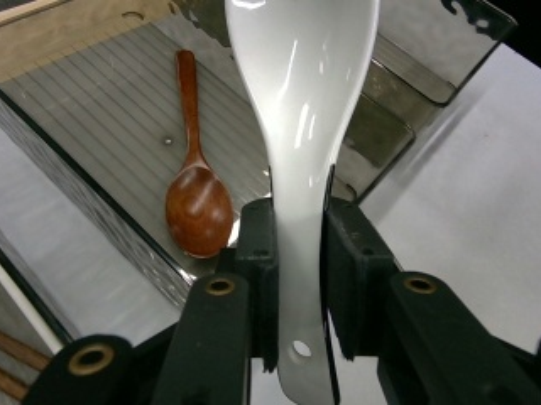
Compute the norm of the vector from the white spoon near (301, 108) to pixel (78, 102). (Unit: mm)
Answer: 240 mm.
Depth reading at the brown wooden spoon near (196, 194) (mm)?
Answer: 223 mm.
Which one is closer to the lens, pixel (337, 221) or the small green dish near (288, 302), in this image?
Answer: Not found.
